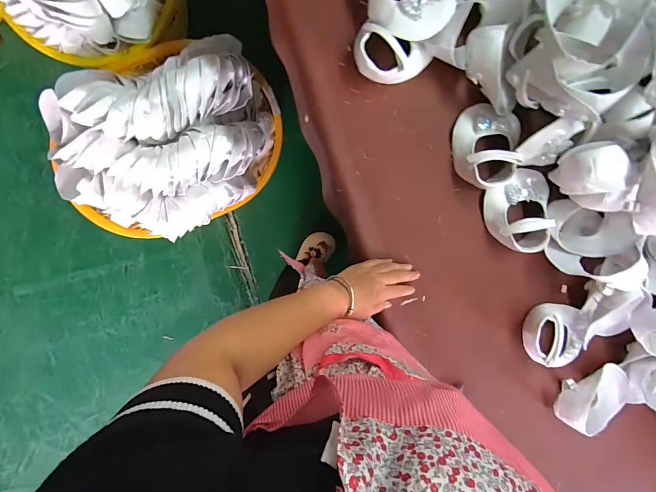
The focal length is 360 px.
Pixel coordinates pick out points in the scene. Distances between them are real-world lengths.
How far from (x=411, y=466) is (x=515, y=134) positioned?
569mm

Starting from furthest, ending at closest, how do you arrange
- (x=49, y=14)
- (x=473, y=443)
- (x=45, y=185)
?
(x=45, y=185) → (x=49, y=14) → (x=473, y=443)

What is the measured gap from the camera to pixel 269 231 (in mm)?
1333

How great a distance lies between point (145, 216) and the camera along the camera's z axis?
91.1 cm

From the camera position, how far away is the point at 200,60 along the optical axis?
0.77 meters

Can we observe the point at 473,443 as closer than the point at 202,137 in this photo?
Yes

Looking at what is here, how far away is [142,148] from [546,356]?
94.9 cm

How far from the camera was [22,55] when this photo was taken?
3.785 ft

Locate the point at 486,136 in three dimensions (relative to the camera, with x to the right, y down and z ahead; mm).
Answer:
(264, -181, 593)

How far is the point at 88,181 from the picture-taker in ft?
3.08

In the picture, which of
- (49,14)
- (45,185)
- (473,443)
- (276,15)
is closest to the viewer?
(473,443)

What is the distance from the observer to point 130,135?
0.81 meters

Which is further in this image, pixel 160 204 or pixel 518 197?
pixel 160 204

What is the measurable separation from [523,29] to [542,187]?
0.830 ft

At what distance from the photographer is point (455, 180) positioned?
0.62 meters

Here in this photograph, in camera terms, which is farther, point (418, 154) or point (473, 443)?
point (418, 154)

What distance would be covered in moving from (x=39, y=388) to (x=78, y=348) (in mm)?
212

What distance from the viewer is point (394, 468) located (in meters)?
0.20

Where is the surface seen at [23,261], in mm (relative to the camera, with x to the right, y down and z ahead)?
(-1070, 53, 1251)

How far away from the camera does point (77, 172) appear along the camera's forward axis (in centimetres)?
93.7

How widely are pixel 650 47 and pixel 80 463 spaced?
0.75m

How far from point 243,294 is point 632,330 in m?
1.11

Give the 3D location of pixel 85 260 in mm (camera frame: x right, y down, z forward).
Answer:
(-866, 52, 1272)
